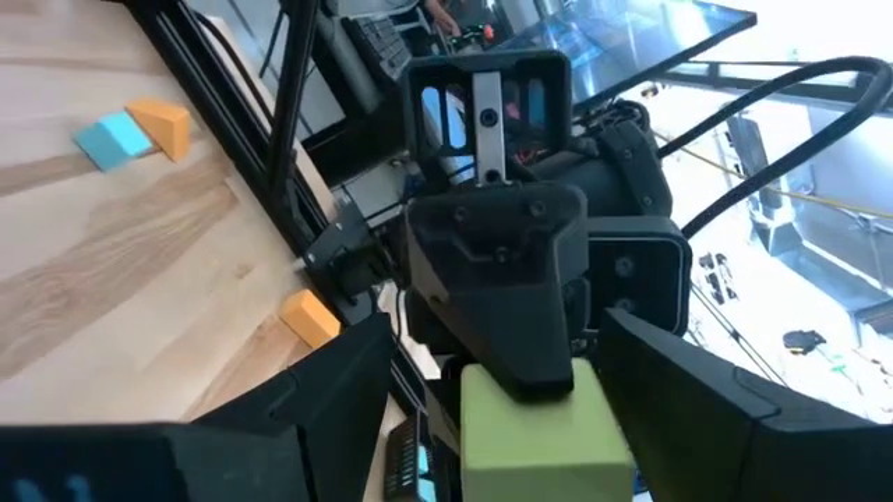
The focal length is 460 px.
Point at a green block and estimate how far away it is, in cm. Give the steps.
Position in the image: (544, 451)
Endpoints: (461, 430), (620, 430)
Apparent span = 620 - 461 = 159 px
Actual span ≈ 3.0 cm
Depth = focal length · actual span / apparent span = 460 · 3.0 / 159 = 8.7 cm
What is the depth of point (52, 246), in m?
0.29
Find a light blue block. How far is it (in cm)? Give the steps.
Position in the image: (113, 141)
Endpoints: (90, 156), (137, 126)
Apparent span = √((137 - 90)² + (156 - 126)²) = 56 px
Actual span ≈ 3.9 cm
Depth = focal length · actual span / apparent span = 460 · 3.9 / 56 = 32.0 cm
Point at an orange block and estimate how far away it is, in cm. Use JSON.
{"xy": [162, 117], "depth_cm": 39.6}
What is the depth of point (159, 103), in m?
0.41
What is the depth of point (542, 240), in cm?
14.2
